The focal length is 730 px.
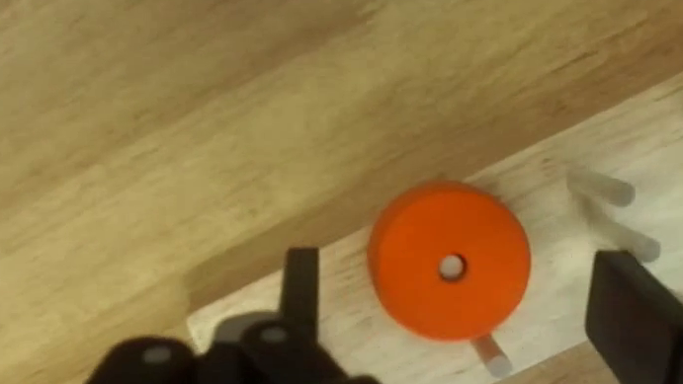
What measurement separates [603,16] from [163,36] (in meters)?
0.115

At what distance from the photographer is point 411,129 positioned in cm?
19.5

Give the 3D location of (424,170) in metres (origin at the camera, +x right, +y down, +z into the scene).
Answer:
(0.022, -0.006, 0.197)

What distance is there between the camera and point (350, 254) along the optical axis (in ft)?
0.625

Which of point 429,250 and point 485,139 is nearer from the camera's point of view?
point 429,250

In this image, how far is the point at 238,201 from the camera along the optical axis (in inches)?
7.72

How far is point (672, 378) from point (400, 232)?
68mm

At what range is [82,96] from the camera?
19.0 centimetres

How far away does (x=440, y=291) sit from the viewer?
0.579ft

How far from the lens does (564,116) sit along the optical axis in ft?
0.643

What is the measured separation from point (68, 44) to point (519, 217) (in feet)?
0.411

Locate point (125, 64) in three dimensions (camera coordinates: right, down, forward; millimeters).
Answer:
(-57, -33, 189)

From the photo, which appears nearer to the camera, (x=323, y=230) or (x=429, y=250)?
(x=429, y=250)

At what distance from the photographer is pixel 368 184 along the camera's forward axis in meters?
0.197

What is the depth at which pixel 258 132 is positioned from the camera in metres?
0.193

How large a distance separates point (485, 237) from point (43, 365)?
0.127m

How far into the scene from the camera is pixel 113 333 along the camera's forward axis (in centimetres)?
20.0

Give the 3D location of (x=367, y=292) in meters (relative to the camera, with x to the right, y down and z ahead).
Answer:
(0.007, 0.027, 0.191)

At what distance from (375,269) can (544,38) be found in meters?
0.076

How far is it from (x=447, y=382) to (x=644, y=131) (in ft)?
0.272
